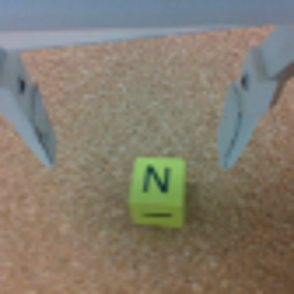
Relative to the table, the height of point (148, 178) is 0.033 metres.
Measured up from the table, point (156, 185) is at 0.033 metres.
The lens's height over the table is 0.244 metres.
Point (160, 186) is 0.033 metres above the table.
